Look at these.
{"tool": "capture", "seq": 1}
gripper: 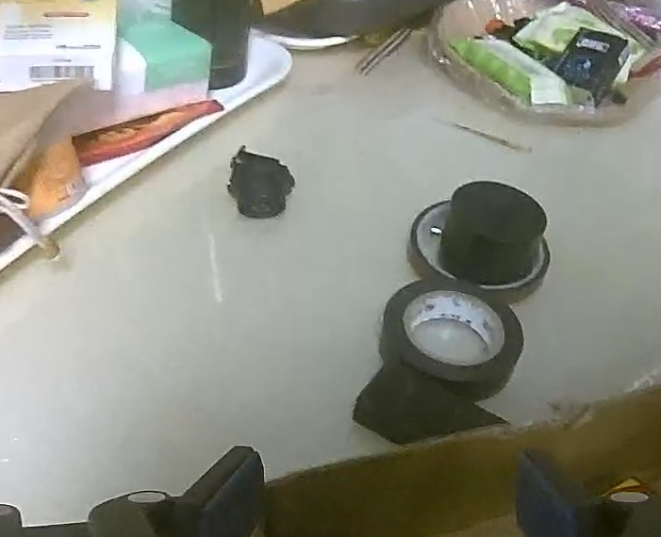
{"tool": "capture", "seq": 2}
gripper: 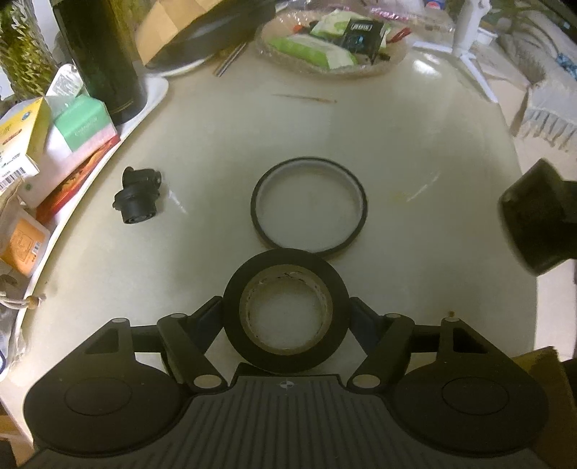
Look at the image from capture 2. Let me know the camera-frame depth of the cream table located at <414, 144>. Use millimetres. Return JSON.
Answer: {"estimate_mm": 236}
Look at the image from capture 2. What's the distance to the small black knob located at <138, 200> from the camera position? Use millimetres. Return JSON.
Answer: {"estimate_mm": 182}
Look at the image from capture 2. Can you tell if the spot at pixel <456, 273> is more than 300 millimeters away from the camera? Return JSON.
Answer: {"estimate": false}
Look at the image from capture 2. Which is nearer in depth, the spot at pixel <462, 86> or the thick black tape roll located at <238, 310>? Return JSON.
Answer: {"estimate": "thick black tape roll located at <238, 310>"}
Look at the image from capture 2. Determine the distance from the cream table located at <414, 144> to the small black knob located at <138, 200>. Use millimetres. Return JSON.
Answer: {"estimate_mm": 257}
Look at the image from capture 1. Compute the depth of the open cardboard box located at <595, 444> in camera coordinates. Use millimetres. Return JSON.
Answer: {"estimate_mm": 268}
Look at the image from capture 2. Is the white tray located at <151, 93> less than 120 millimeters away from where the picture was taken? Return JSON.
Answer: {"estimate": false}
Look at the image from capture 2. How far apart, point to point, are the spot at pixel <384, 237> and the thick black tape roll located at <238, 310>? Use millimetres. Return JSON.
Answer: {"estimate_mm": 119}
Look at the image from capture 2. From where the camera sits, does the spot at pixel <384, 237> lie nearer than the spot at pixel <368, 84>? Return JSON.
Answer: {"estimate": true}
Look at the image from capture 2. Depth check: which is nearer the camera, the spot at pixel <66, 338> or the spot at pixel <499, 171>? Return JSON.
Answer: {"estimate": "spot at pixel <66, 338>"}
